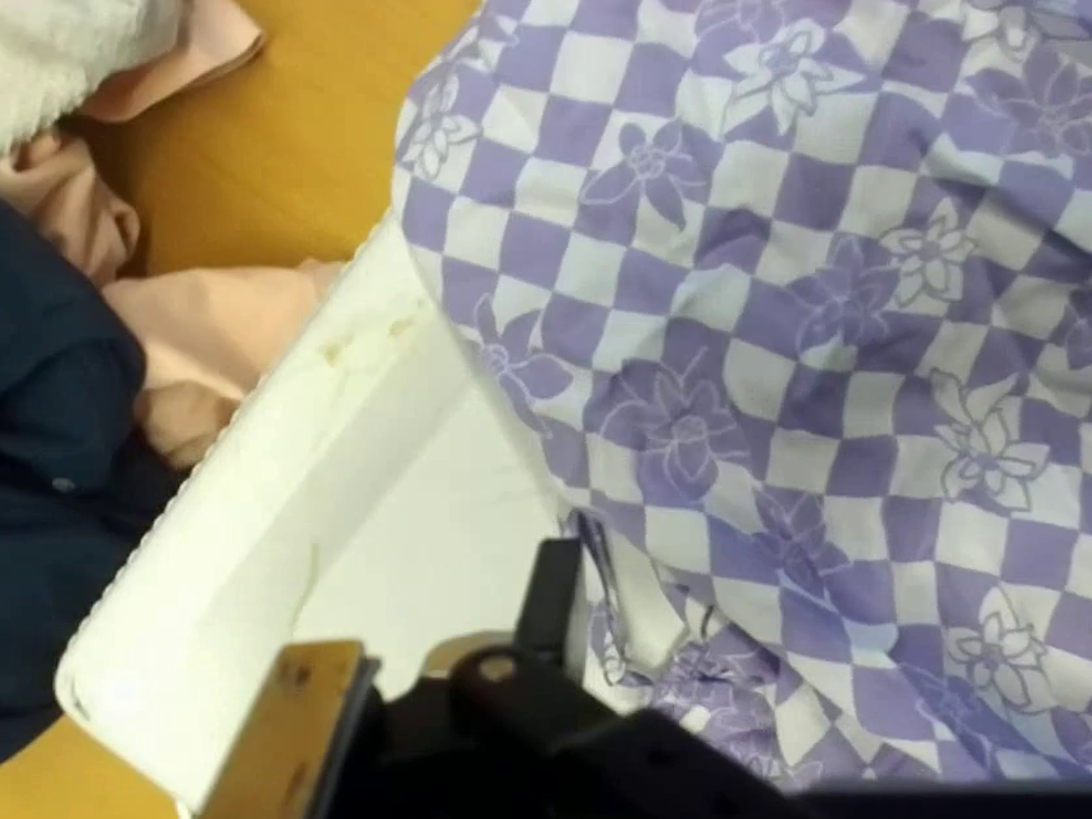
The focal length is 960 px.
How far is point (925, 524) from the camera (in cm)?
23.1
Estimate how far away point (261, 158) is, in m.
0.385
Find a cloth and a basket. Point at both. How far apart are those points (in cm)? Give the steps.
Cloth: at (888, 325), depth ≈ 22.1 cm
Basket: at (406, 523), depth ≈ 25.6 cm
Offset in the image plane ≈ 13.0 cm
Depth offset = 25.6 - 22.1 = 3.5 cm
Straight-line distance = √(offset in the image plane² + depth offset²) = √(13.0² + 3.5²) = 13.5 cm
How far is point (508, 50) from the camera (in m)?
0.230
